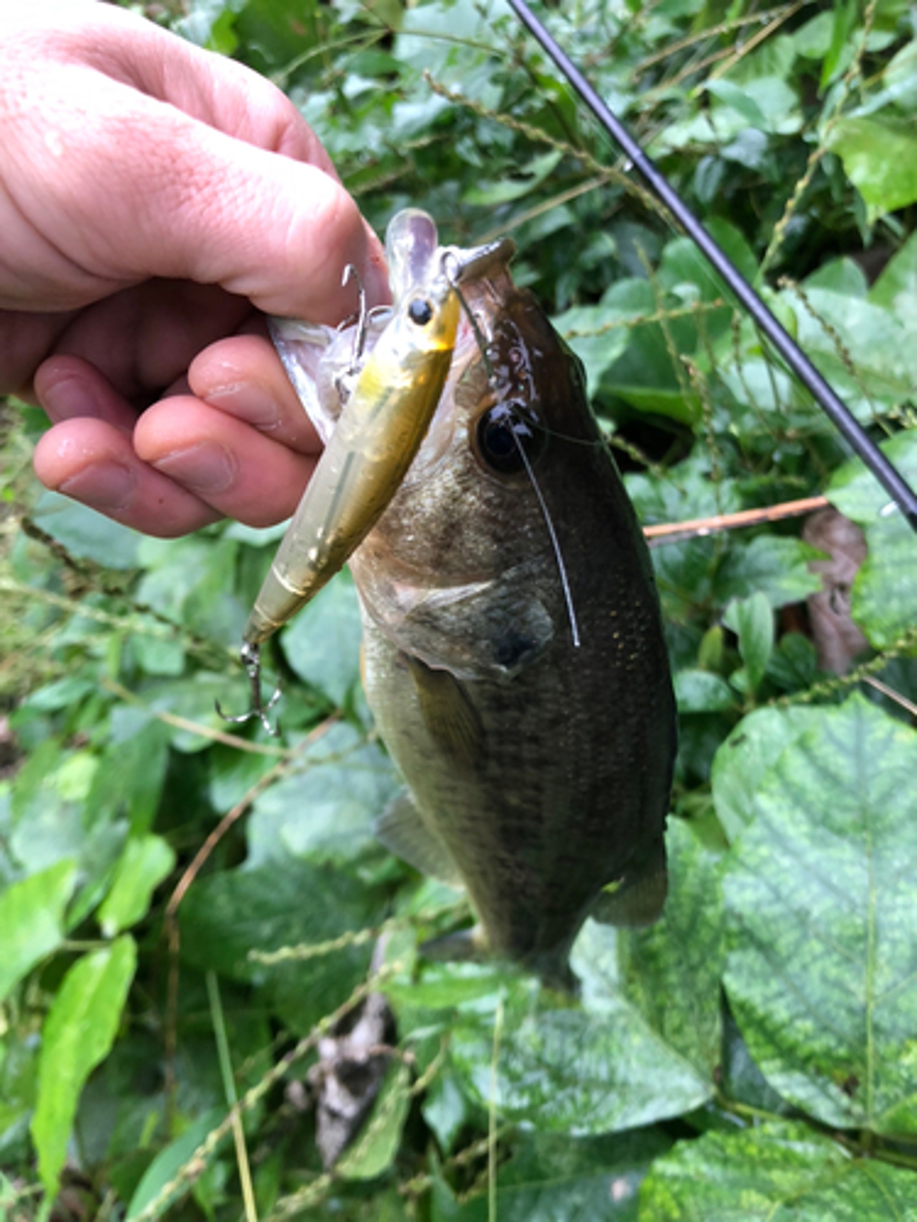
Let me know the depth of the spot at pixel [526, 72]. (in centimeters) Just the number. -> 43.8
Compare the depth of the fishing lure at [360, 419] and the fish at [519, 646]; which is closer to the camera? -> fishing lure
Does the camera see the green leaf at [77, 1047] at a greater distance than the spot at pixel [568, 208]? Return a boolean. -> false
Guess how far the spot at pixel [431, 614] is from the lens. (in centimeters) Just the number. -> 25.2
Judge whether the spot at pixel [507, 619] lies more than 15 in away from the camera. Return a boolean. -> false
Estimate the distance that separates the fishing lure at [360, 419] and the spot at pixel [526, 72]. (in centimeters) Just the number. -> 32.3
